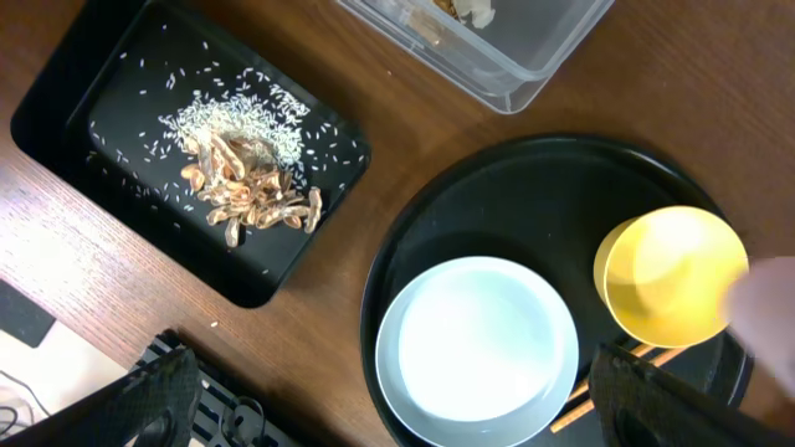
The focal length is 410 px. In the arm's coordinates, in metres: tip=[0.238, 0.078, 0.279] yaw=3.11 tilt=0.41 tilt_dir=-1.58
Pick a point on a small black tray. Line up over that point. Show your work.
Small black tray: at (526, 205)
Spot straight below the gripper: (400, 245)
Offset right in the image ≈ 0.118 m
Offset up in the image ≈ 0.040 m
Image right, in the arm's axes = (cos(yaw), sin(yaw)) = (cos(3.11), sin(3.11)) = (-1.000, 0.032)
Image up, in the arm's axes = (-sin(yaw), cos(yaw)) = (-0.032, -1.000)
Move = offset right · image right + offset up · image up = 0.118 · (-1.000, 0.032) + 0.040 · (-0.032, -1.000) = (-0.119, -0.036) m
Target = tip + move = (0.238, 0.078) + (-0.119, -0.036) = (0.119, 0.042) m
Length of the move = √((-0.119)² + (-0.036)²) = 0.124 m
Lined up already (within 0.02 m)? 0.124 ≥ 0.02, so no
